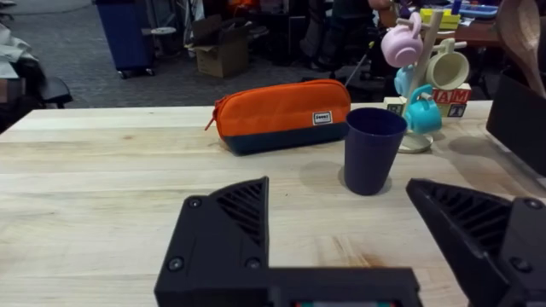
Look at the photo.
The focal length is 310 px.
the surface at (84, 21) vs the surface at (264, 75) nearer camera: the surface at (264, 75)
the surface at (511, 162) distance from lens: 489 mm
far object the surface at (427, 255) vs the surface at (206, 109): the surface at (206, 109)
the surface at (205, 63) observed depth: 3102 mm
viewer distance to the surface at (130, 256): 355 mm
